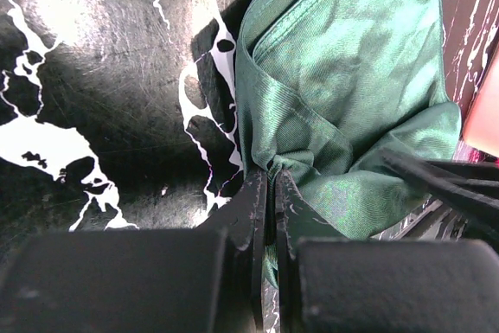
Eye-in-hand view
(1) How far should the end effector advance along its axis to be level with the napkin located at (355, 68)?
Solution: 0.063 m ahead.
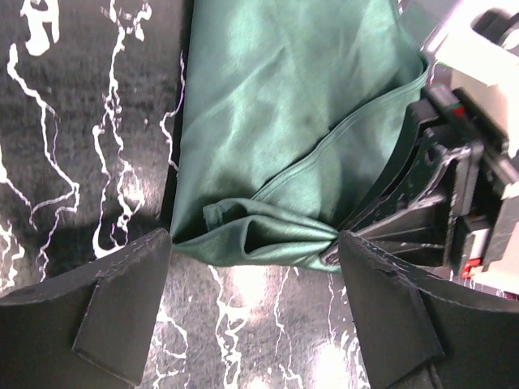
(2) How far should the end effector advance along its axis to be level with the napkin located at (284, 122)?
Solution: 0.097 m ahead.
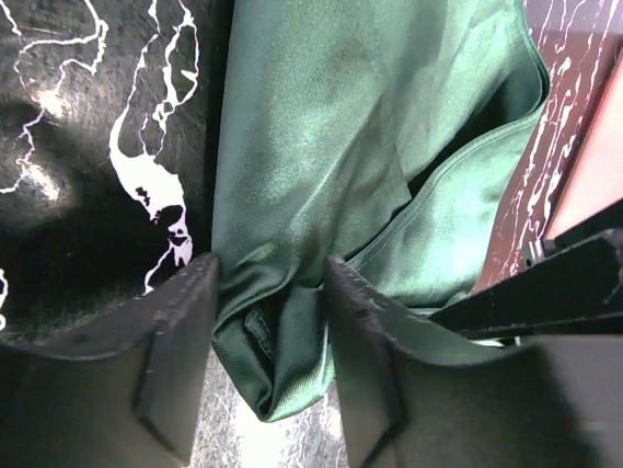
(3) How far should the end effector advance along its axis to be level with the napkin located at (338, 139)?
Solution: 0.044 m ahead.
